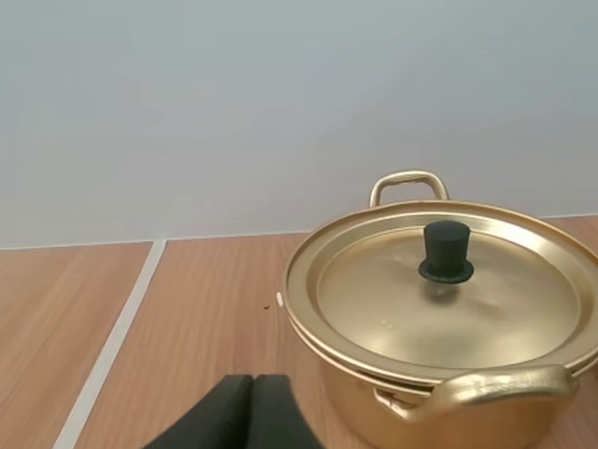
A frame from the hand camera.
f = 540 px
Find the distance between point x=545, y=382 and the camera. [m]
0.183 m.
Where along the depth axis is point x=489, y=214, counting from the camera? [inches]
It's about 13.4 in away.
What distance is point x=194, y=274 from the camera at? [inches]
17.6 in or so.
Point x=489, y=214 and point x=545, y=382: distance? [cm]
approx 17.3 cm
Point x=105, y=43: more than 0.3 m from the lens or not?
Yes.
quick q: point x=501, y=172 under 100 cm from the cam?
Yes.
